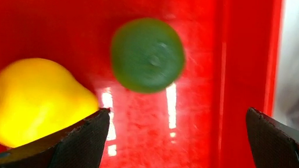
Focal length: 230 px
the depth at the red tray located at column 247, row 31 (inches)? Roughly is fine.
around 10 in

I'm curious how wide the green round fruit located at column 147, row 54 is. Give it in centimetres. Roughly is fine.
around 7 cm

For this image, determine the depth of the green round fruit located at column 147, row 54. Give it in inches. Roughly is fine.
around 8 in

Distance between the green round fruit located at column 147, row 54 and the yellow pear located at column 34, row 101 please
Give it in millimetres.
around 97 mm

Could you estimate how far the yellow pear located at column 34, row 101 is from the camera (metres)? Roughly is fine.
around 0.18 m

